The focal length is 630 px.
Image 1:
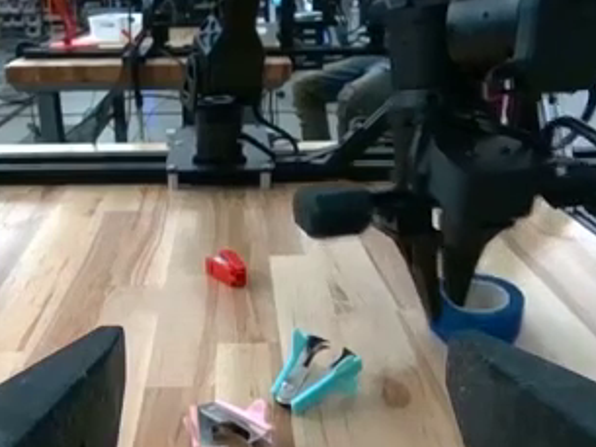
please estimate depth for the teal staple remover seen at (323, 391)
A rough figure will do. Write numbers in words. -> thirty-seven centimetres
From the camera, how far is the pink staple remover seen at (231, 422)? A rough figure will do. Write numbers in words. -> thirty-three centimetres
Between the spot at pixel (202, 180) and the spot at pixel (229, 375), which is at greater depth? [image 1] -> the spot at pixel (202, 180)
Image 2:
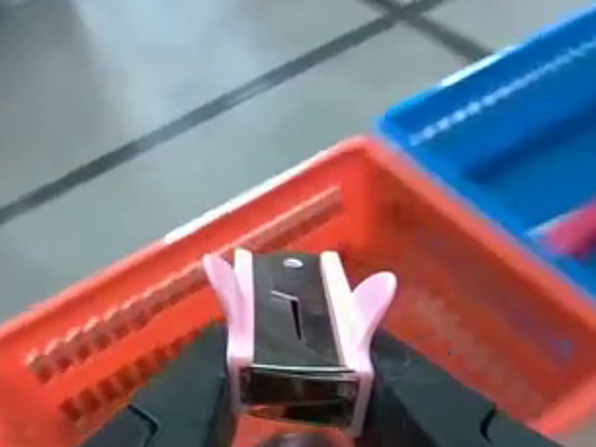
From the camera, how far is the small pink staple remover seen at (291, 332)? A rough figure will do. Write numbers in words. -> ten centimetres
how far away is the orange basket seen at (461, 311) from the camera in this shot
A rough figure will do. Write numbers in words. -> twenty-one centimetres
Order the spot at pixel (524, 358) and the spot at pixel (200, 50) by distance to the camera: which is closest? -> the spot at pixel (524, 358)
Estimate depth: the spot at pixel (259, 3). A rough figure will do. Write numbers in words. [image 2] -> two hundred twenty-seven centimetres
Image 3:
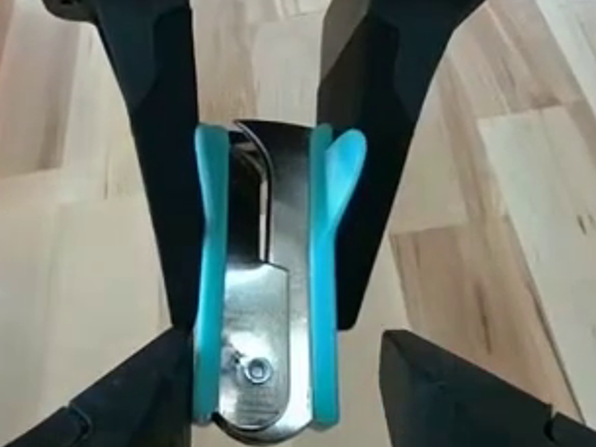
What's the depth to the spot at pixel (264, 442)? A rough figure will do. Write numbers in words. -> nine centimetres
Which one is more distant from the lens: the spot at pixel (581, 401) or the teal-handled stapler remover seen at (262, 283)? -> the spot at pixel (581, 401)
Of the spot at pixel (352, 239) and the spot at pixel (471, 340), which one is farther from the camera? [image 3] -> the spot at pixel (471, 340)
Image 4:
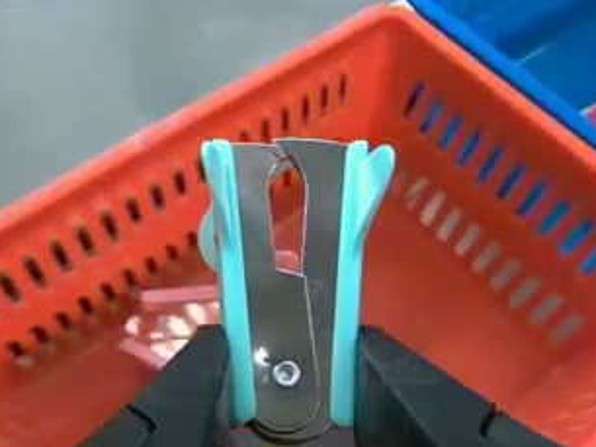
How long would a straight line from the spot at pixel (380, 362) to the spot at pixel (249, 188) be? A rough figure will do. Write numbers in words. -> four centimetres
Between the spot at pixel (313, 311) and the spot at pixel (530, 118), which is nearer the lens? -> the spot at pixel (313, 311)
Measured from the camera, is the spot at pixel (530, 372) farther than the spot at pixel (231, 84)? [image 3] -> no
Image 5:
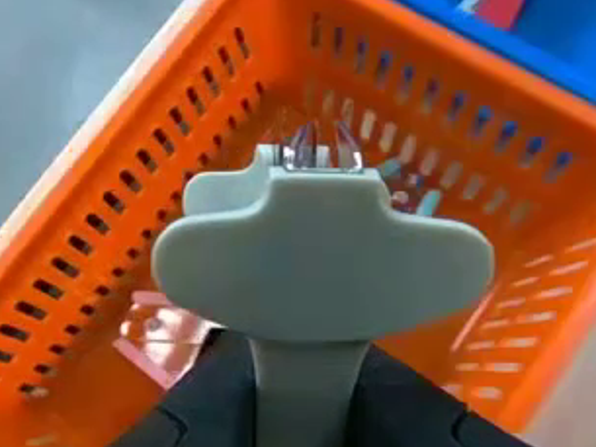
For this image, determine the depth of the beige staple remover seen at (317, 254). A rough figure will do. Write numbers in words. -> seven centimetres
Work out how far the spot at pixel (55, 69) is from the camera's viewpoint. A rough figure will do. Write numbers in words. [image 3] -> thirty-two centimetres
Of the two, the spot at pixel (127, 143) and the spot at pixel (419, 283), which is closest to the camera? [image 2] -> the spot at pixel (419, 283)
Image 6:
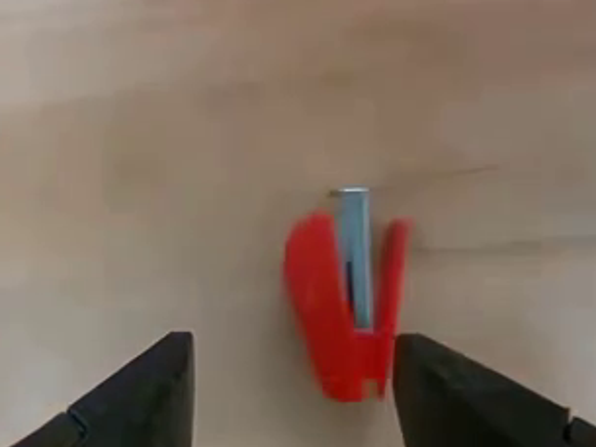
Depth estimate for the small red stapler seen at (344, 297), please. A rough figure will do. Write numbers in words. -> fourteen centimetres
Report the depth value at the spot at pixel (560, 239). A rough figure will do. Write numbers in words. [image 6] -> fifteen centimetres
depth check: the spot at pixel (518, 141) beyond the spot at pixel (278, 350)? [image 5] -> yes
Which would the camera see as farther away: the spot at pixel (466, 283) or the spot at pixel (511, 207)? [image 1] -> the spot at pixel (466, 283)
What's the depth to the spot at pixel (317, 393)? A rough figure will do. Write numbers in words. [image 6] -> fifteen centimetres
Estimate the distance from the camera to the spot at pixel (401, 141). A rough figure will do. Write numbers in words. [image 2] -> twenty-one centimetres
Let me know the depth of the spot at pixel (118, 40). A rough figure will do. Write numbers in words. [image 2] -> two hundred twenty-five centimetres
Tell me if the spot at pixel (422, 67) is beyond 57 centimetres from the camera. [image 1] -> no
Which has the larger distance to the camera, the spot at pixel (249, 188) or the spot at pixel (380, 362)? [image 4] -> the spot at pixel (249, 188)
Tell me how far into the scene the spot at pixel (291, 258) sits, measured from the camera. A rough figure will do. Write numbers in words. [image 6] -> fifteen centimetres
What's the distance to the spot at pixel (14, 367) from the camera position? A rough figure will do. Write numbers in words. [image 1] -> thirty-nine centimetres
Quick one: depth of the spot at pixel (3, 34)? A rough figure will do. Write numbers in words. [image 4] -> one hundred seventeen centimetres
